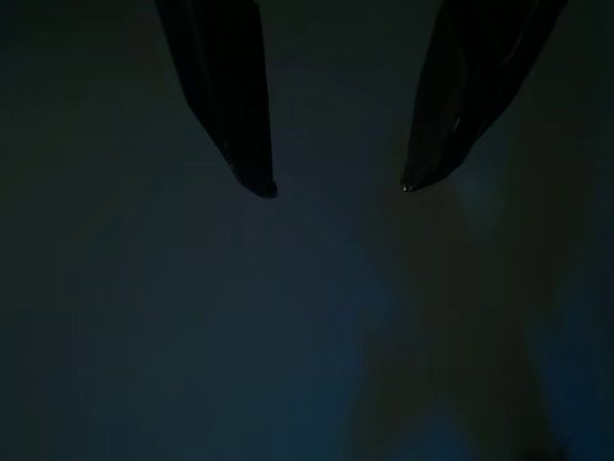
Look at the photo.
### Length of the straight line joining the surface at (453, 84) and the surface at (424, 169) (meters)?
0.025

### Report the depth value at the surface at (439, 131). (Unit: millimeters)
85

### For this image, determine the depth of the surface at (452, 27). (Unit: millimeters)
71

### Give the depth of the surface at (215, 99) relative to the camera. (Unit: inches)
2.8

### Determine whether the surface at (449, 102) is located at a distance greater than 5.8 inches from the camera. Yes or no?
no

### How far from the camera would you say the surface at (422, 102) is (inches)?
3.6

